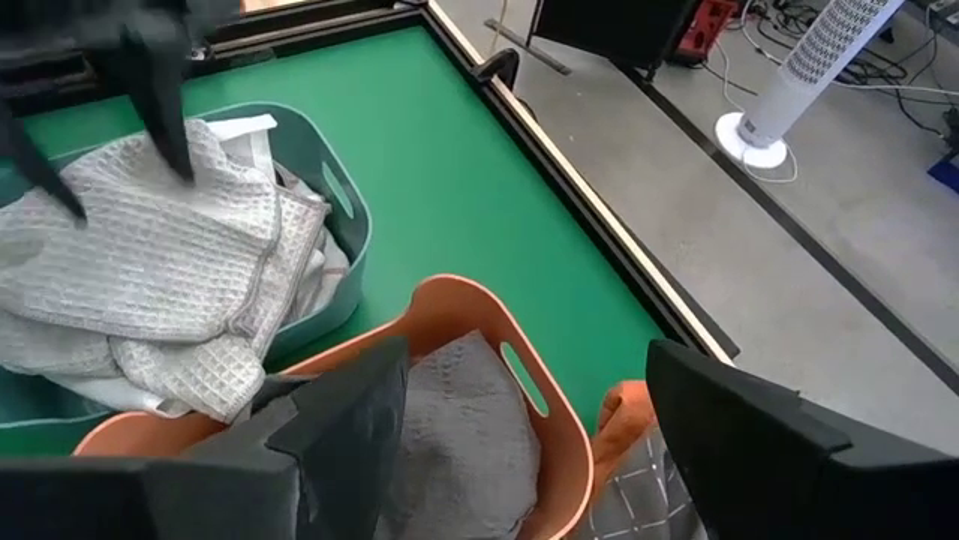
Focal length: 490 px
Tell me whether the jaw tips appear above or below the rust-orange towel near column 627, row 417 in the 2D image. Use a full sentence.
The jaw tips appear above the rust-orange towel near column 627, row 417 in the 2D image.
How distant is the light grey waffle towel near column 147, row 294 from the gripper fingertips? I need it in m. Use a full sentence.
Distance from the claw tips to the light grey waffle towel near column 147, row 294 is estimated at 0.325 metres.
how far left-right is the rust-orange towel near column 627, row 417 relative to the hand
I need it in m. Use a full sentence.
Centering the tool tip on the rust-orange towel near column 627, row 417 calls for a sideways translation of 0.098 metres right.
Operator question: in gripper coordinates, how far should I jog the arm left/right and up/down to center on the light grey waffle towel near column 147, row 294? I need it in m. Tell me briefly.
Move 0.242 metres left and 0.073 metres down.
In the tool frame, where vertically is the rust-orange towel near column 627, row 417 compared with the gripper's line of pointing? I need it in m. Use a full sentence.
In the eye-in-hand camera, the up/down gap between the gripper's aim and the rust-orange towel near column 627, row 417 is 0.182 metres down.
